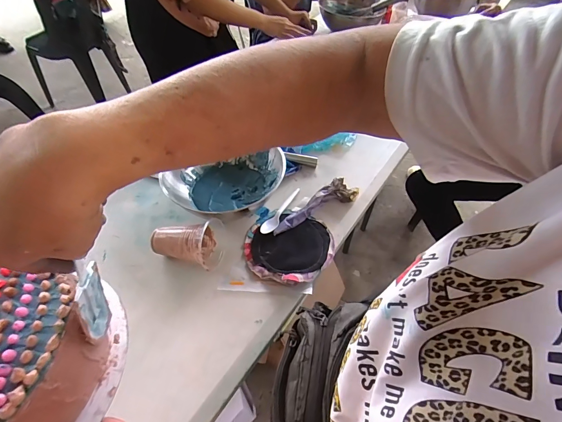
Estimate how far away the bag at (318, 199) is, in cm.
66.2
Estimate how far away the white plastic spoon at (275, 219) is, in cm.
67.3
